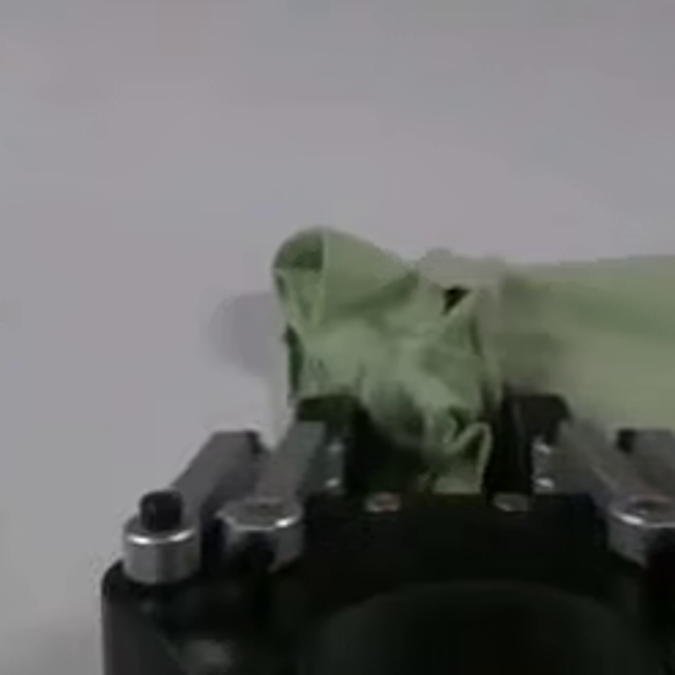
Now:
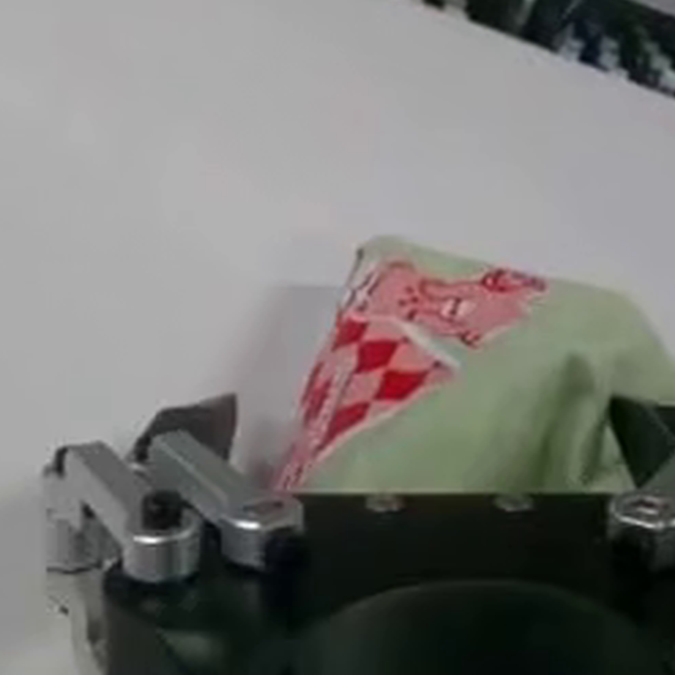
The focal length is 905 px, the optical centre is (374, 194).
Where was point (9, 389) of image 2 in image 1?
[12, 348]
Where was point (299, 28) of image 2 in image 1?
[267, 23]
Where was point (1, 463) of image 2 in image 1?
[7, 401]
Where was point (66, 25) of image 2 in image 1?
[50, 72]
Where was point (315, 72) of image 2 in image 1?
[284, 54]
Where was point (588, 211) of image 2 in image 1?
[564, 105]
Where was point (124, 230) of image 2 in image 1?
[108, 214]
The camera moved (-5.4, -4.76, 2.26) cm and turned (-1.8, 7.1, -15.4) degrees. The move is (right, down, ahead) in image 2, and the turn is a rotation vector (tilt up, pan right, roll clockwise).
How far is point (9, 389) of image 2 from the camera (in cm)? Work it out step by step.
In image 1: (12, 348)
Lens distortion: small
Corrected for the turn = (12, 348) rotated by (1.8, -7.1, 15.4) degrees = (-149, 205)
Shift in y = 205 - 389 = -184 px
Pixels from centre = 205 - 194 = 11 px
Depth = (focal length * move down - pixels from centre * move ahead) / shift = (905 * (-4.76) - 11 * 2.26) / (-184) = (-4307.8 - 24.86) / (-184) = -4332.66 / (-184) = 23.5 cm
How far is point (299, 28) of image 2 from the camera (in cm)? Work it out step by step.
In image 1: (267, 23)
Lens distortion: small
Corrected for the turn = (267, 23) rotated by (1.8, -7.1, 15.4) degrees = (206, -48)
Shift in x = 206 - 299 = -93 px
Pixels from centre = 206 - 374 = -168 px
Depth = (focal length * move right - pixels from centre * move ahead) / shift = (905 * (-5.4) - (-168) * 2.26) / (-93) = (-4887 - (-379.68)) / (-93) = -4507.32 / (-93) = 48.5 cm
